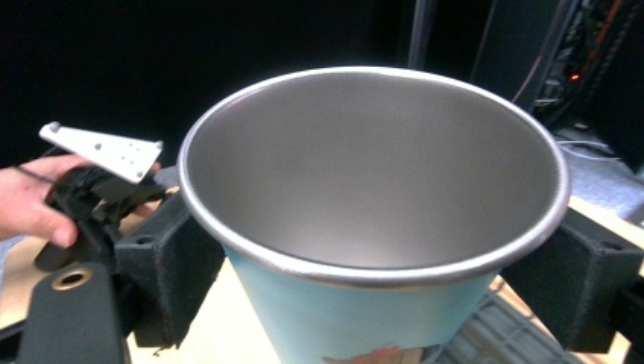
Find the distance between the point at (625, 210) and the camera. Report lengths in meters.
1.32
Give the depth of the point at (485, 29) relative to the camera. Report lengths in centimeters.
105
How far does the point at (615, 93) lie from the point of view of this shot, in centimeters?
158
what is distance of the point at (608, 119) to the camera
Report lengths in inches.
63
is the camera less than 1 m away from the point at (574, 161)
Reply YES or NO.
NO
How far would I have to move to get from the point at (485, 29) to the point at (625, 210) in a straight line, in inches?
38
